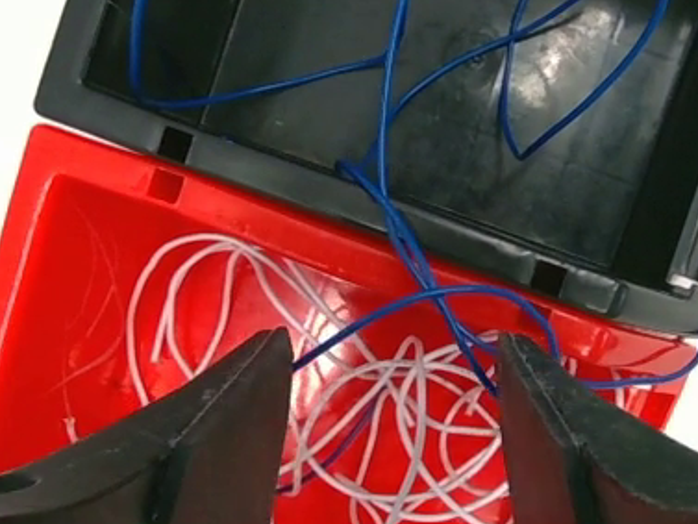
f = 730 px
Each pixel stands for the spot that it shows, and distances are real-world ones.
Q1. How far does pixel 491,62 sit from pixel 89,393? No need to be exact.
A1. 17 cm

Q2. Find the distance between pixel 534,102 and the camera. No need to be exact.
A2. 23 cm

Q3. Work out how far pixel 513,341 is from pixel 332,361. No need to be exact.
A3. 12 cm

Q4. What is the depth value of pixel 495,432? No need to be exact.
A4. 23 cm

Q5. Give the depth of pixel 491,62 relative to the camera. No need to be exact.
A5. 23 cm

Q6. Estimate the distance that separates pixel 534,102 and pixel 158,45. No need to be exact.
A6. 11 cm

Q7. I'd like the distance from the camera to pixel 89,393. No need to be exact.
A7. 24 cm

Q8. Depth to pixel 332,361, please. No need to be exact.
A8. 24 cm

